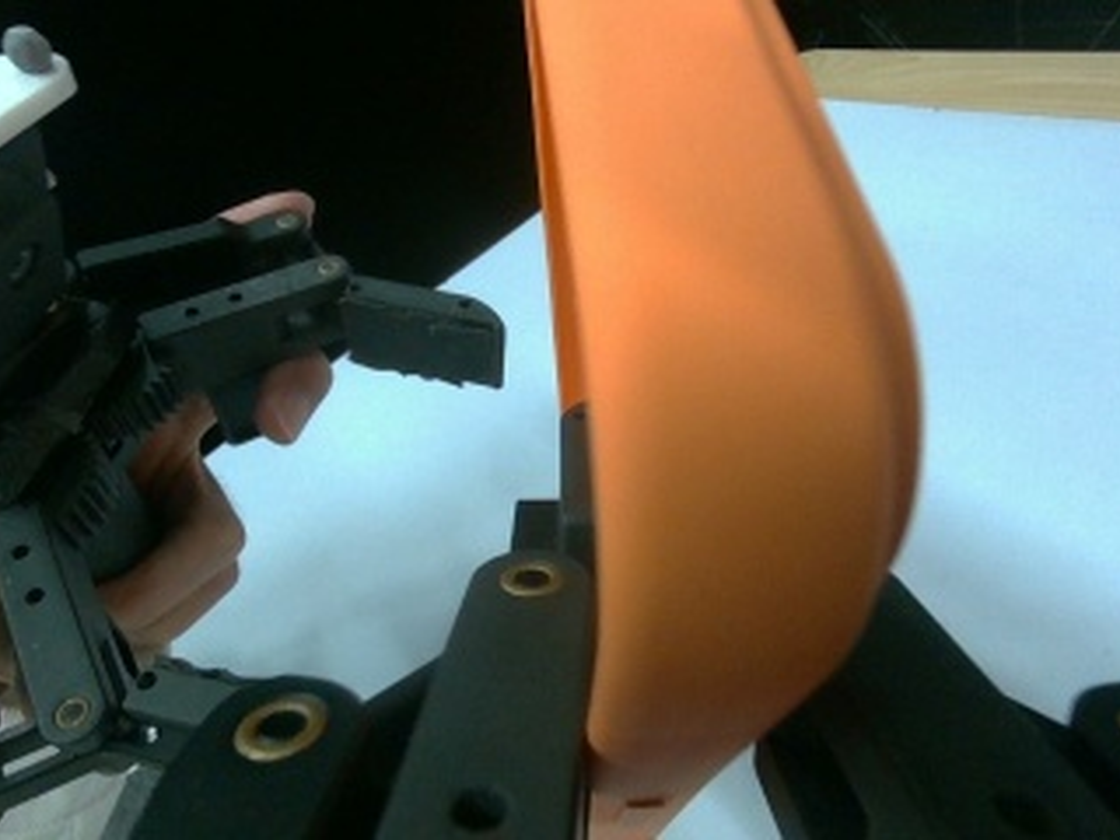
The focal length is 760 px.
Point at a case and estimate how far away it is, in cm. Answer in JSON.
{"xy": [719, 383], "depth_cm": 4.5}
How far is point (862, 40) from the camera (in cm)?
138.8
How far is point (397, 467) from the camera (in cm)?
39.3
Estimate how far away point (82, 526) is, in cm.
15.4
